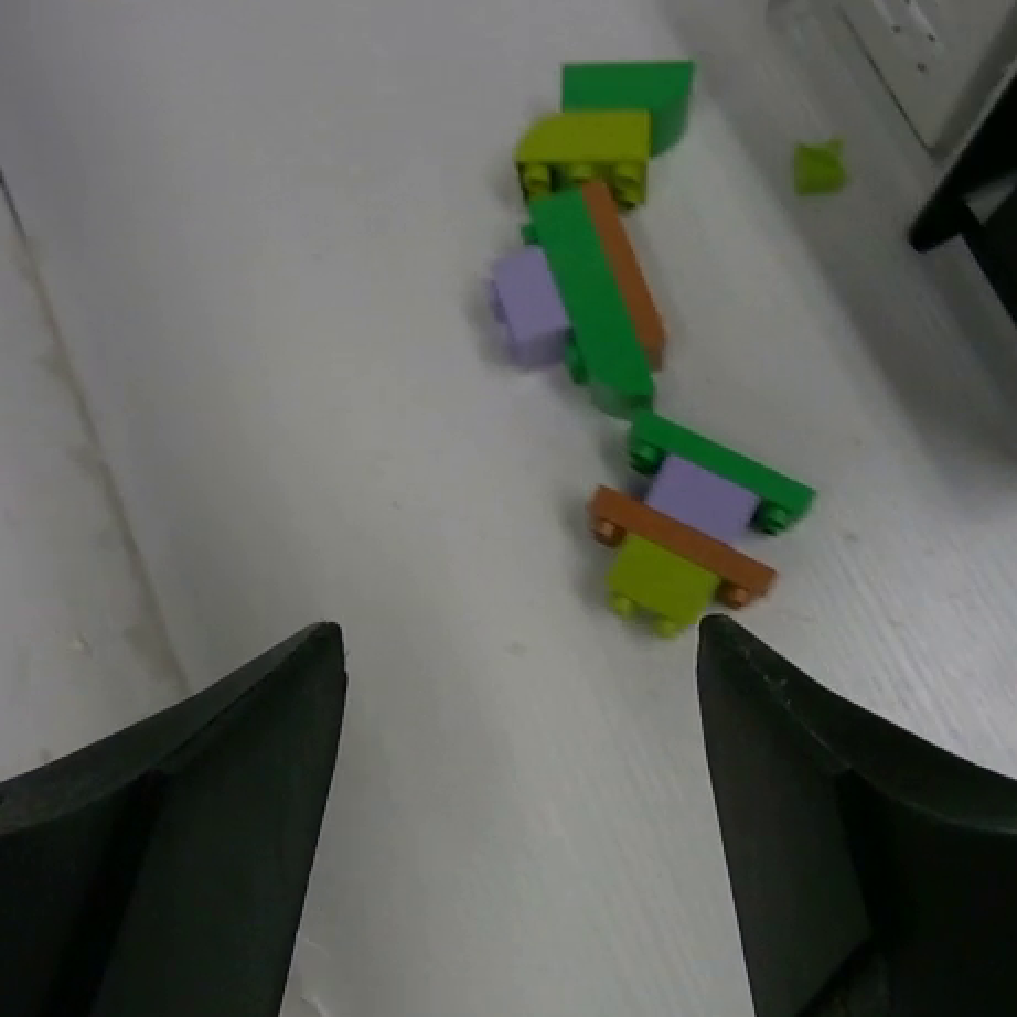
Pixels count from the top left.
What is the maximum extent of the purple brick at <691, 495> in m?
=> 0.032 metres
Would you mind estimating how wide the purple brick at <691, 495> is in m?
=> 0.018 metres
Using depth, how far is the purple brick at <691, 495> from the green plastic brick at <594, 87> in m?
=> 0.151 metres
